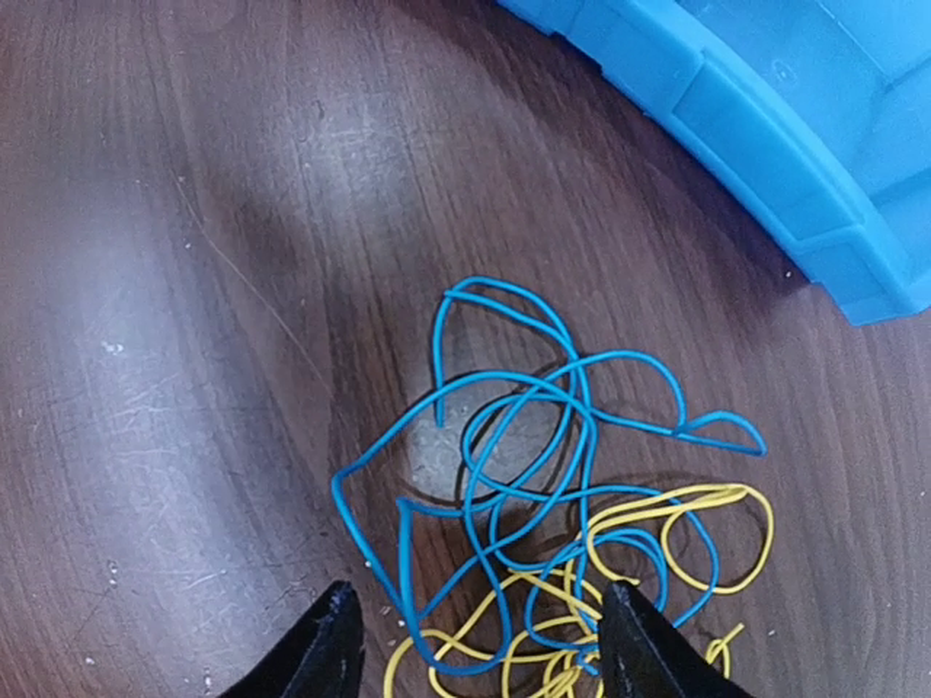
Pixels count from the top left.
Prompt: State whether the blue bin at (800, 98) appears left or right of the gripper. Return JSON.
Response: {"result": "right"}

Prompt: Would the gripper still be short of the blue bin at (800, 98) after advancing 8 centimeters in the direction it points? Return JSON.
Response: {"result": true}

